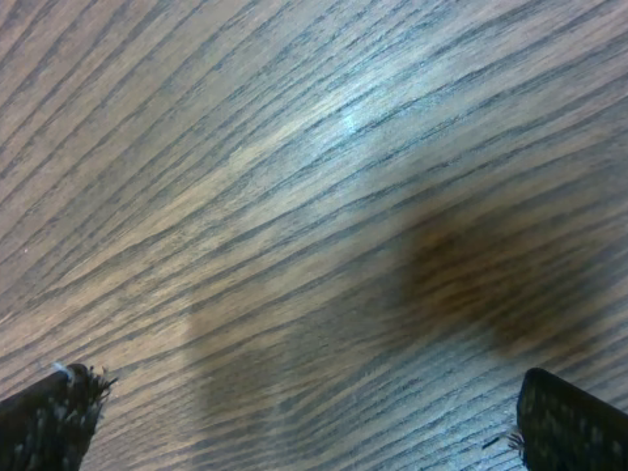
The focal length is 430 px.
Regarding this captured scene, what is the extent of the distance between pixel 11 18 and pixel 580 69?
17.6 centimetres

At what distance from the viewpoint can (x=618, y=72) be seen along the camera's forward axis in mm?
101

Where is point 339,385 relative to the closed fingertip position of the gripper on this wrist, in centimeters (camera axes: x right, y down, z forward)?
(0.8, 1.1, 3.3)

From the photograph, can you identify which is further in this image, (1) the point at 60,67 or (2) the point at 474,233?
(1) the point at 60,67

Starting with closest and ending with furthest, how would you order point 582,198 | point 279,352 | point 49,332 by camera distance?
point 582,198 < point 279,352 < point 49,332

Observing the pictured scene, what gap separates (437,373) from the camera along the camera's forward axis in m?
0.120

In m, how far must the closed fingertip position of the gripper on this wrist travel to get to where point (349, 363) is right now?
0.034

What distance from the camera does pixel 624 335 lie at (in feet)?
0.353

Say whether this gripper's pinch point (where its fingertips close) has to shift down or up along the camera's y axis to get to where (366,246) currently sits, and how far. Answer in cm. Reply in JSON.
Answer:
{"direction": "up", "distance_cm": 3.1}

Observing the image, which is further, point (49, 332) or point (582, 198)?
point (49, 332)

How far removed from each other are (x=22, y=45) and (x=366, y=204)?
12.8 cm

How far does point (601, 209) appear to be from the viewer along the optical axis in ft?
0.346

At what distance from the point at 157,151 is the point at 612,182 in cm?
12.8

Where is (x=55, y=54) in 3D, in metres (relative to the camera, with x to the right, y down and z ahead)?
(-0.086, -0.060, 0.139)

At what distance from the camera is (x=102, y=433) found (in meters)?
0.153

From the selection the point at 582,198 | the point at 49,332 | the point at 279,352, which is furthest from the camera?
the point at 49,332

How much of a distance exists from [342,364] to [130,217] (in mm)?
83

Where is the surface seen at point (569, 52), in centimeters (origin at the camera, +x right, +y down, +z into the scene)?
(6.3, -4.5, 10.3)

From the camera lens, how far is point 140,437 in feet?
0.488

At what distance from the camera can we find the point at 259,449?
0.451 ft

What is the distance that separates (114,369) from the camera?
5.83 inches

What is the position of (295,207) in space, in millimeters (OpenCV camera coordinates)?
(-6, -8, 125)

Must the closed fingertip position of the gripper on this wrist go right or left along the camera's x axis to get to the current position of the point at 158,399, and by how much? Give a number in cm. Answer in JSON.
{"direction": "left", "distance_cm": 5.3}

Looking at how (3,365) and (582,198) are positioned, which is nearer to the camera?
(582,198)

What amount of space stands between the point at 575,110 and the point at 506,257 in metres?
0.040

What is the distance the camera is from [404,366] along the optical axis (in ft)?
0.402
